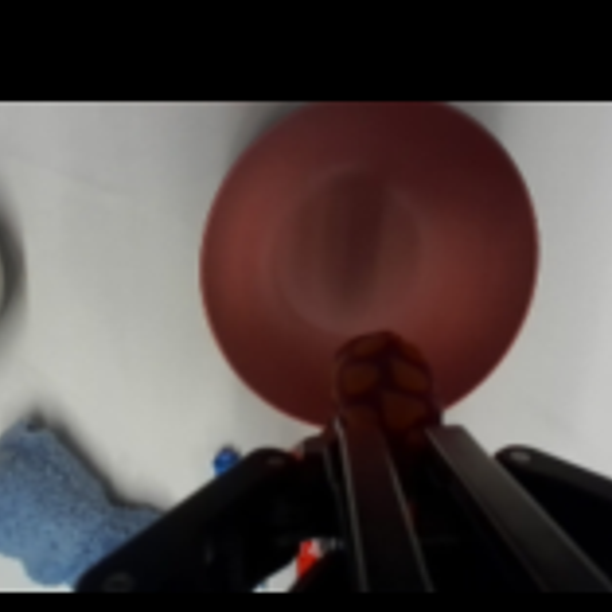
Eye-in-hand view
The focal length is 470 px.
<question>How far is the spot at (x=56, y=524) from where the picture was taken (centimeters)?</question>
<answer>Approximately 26.5 cm.</answer>
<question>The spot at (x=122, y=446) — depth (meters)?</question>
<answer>Approximately 0.318 m.</answer>
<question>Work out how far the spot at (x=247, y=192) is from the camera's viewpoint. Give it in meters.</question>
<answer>Approximately 0.267 m.</answer>
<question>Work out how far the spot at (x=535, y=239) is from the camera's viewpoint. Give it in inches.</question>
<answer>Approximately 10.1 in.</answer>
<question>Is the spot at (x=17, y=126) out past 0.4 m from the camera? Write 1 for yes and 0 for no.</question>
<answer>0</answer>
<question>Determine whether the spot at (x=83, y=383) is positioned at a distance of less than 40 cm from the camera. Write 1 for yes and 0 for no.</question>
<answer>1</answer>
